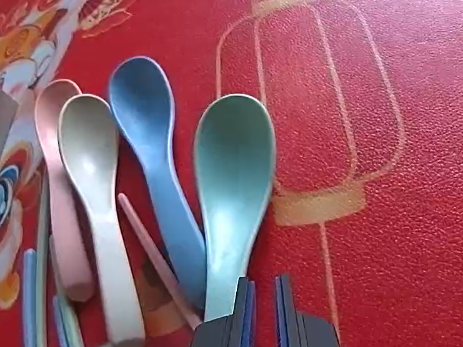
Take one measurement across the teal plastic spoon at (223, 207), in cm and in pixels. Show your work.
Actual size ~ 2.7 cm
Endpoints: (200, 207), (266, 207)
Size in pixels = 266 - 200 = 66 px
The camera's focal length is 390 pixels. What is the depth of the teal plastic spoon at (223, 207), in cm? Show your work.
Depth = focal length * actual size / size in pixels = 390 * 2.7 / 66 = 16.0 cm
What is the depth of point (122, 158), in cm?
20.5
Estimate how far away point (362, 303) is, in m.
0.14
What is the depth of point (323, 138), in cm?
17.3
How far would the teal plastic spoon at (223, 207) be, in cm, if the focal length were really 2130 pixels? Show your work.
Depth = focal length * actual size / size in pixels = 2130 * 2.7 / 66 = 87.1 cm
